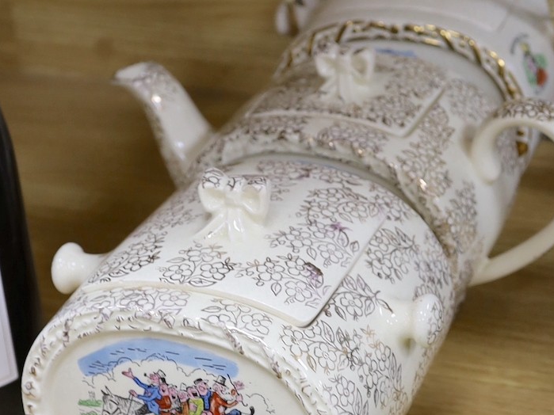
**Question:** For a two-finger grasp, how wide is the moulded ribbon bow near column 232, row 204?
**Answer:** 3.4cm

**Question:** Depth reading at the moulded ribbon bow near column 232, row 204?
**Answer:** 87.8cm

